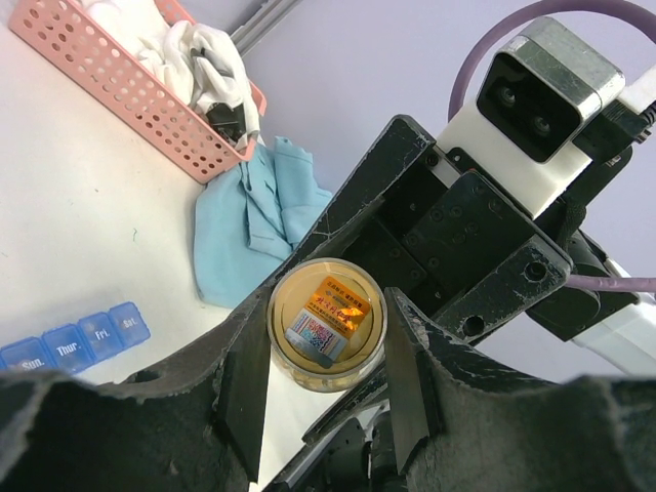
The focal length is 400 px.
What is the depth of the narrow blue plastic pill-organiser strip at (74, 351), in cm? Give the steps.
Actual size ≈ 3.8 cm
Endpoints: (65, 325), (82, 371)
Apparent size = √((82 - 65)² + (371 - 325)²) = 49 px
Depth = focal length · actual size / apparent size = 400 · 3.8 / 49 = 31.0 cm
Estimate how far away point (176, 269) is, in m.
0.462
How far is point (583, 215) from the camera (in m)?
0.239
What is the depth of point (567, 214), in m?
0.237
